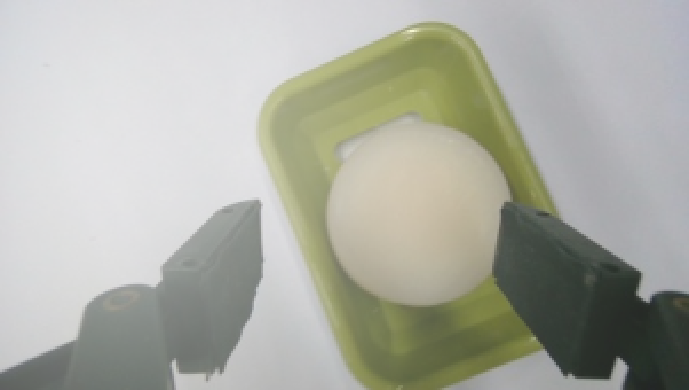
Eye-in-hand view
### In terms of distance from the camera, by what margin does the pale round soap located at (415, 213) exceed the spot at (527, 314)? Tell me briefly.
Around 0.042 m, I think.

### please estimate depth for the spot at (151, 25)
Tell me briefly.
The spot at (151, 25) sits about 0.187 m away.

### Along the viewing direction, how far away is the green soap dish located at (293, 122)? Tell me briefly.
0.151 m, roughly.

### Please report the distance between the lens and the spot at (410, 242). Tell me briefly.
Roughly 0.124 m from the viewpoint.

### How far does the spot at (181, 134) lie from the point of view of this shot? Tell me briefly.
Looks like 0.181 m.

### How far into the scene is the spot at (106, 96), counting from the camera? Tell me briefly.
Looks like 0.186 m.

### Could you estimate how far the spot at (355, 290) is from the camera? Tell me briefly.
Maybe 0.148 m.

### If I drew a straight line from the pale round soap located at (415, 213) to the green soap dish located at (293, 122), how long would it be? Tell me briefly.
Roughly 0.065 m in a straight line.

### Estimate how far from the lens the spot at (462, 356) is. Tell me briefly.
Estimated at 0.130 m.

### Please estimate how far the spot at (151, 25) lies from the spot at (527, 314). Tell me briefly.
About 0.214 m apart.

